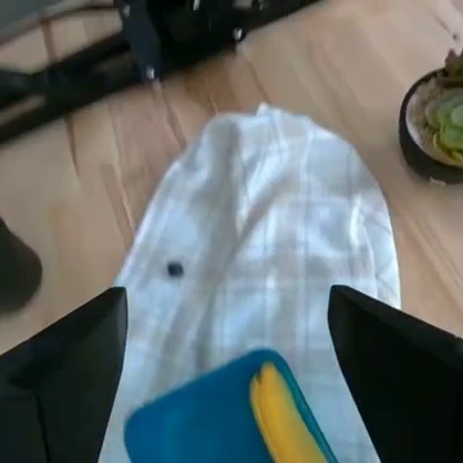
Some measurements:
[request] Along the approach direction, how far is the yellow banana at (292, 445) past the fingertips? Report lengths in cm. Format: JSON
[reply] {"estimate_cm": 12.6}
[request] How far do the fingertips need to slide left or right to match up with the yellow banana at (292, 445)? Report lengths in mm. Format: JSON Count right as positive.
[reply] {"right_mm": 59}
